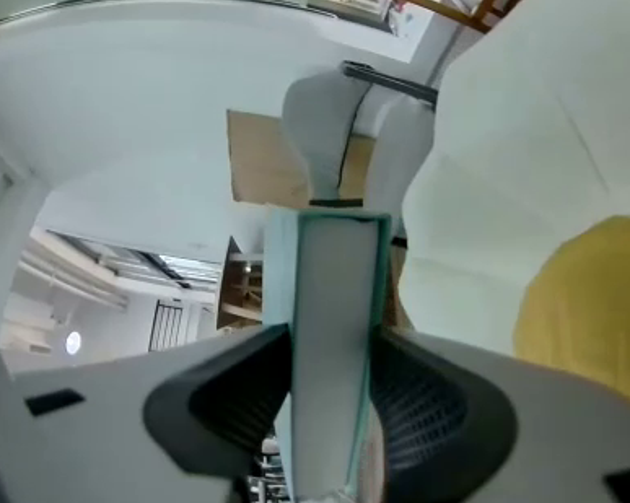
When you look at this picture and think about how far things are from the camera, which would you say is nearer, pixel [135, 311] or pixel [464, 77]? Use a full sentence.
Comparing how far pixel [135, 311] and pixel [464, 77] are from the camera, the nearer is pixel [464, 77].
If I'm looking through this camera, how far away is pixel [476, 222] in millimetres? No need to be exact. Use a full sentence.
From the viewpoint of this photo, pixel [476, 222] is 439 mm away.
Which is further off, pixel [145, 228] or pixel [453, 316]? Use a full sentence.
Ranking pixel [145, 228] and pixel [453, 316] by depth, the farther comes out as pixel [145, 228].
